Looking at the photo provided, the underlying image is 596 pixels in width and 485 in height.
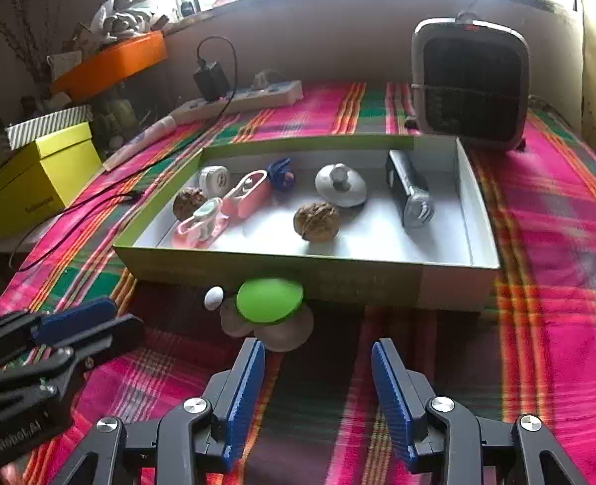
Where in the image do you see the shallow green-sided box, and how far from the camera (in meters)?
[297,278], 0.157 meters

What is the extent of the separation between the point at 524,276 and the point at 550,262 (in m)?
0.029

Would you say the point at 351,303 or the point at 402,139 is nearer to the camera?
the point at 351,303

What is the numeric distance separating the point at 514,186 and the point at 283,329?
0.227 metres

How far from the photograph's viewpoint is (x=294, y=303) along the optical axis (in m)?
0.137

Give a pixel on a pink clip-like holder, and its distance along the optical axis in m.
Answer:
(246, 193), 0.246 m

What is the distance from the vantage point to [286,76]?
0.578 m

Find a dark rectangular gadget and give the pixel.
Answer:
[407,191]

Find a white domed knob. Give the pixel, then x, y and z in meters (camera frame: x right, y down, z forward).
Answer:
[341, 177], at (0.031, -0.048, 0.220)

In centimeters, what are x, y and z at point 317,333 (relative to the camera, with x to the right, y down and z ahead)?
(1.0, 4.8, 15.6)

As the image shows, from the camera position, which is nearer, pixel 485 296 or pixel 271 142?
pixel 485 296

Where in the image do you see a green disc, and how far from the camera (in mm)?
[270,300], 141 mm

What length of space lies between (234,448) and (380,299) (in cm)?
10.7

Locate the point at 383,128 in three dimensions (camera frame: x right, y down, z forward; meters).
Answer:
(0.098, -0.135, 0.333)

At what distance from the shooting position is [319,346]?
0.493ft

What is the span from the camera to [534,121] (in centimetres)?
32.4

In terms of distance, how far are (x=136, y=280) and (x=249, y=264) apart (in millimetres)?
120

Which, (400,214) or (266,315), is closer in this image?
(266,315)

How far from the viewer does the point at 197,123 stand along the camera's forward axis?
50.5 cm

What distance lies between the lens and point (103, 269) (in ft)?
0.795

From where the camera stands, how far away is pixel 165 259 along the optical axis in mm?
181

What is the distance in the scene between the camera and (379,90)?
46.5cm

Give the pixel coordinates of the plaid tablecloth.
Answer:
(590, 284)
